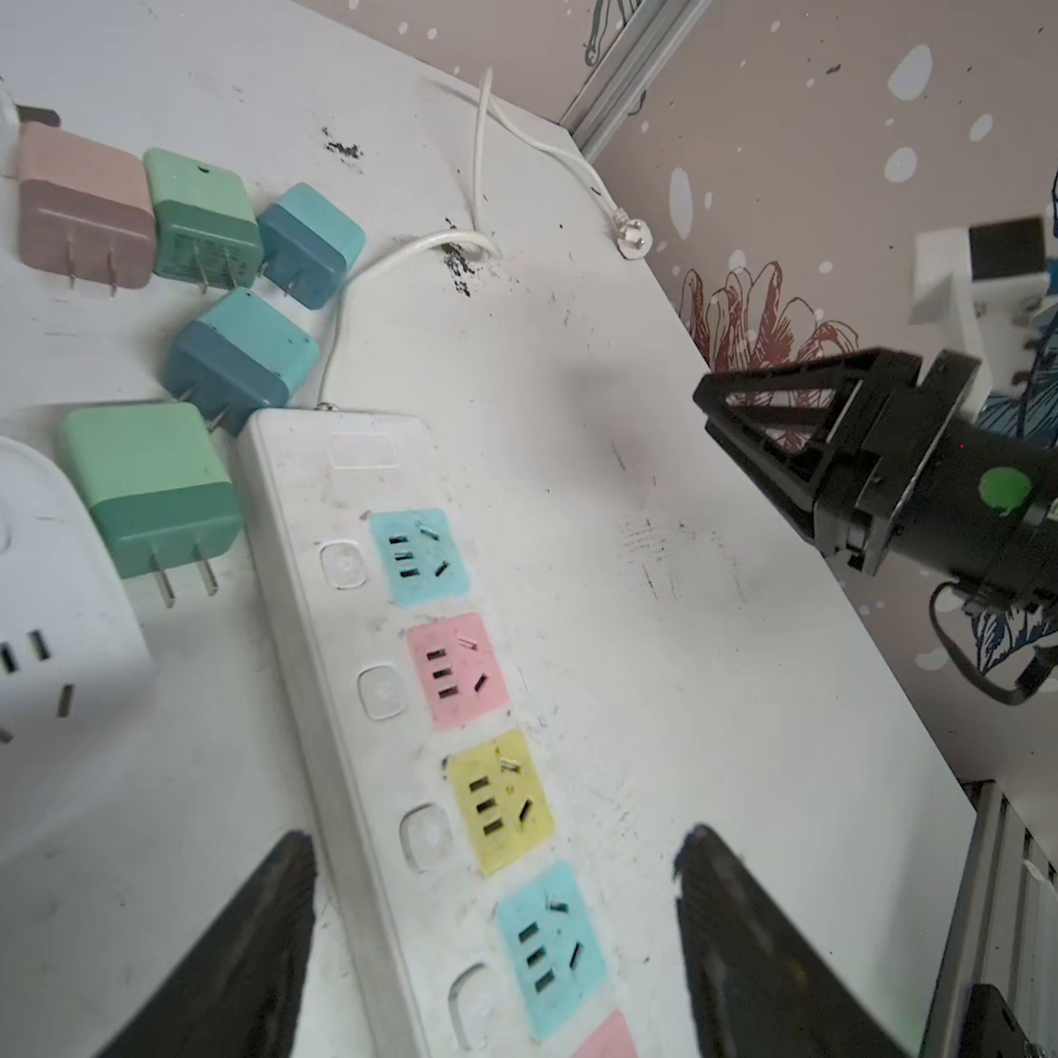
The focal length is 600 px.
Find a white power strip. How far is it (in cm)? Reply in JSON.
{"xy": [483, 975], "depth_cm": 16.8}
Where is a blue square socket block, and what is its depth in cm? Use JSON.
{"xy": [242, 358], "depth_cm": 22.4}
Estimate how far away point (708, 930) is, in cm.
8.2
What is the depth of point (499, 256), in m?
0.425
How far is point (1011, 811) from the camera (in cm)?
50.9
